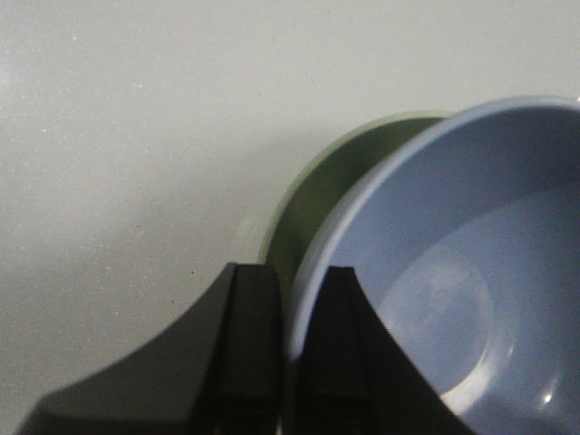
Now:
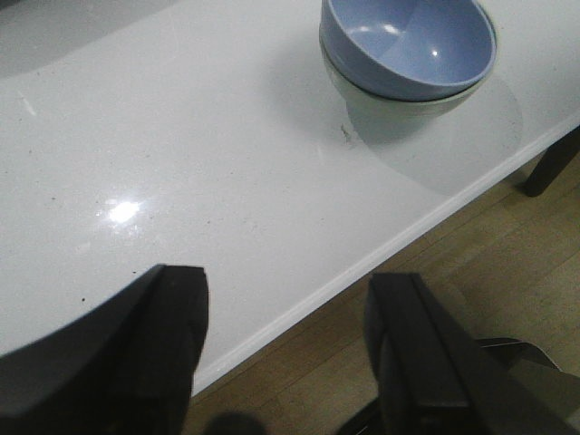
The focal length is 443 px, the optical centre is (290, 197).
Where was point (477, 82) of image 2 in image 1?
out of view
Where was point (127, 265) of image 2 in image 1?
out of view
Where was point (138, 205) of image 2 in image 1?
out of view
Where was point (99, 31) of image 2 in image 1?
out of view
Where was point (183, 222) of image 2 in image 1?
out of view
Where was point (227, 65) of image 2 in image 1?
[40, 236]
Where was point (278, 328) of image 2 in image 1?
out of view
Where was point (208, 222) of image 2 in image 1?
out of view
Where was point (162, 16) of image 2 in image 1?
out of view
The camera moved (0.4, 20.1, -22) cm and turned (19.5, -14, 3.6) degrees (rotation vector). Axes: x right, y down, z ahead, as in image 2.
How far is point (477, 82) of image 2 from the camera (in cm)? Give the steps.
Same point in image 1: out of view, so can't triangulate
Depth: about 30.6 cm
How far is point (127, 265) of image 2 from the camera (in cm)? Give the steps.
Same point in image 1: out of view, so can't triangulate
Depth: about 32.2 cm
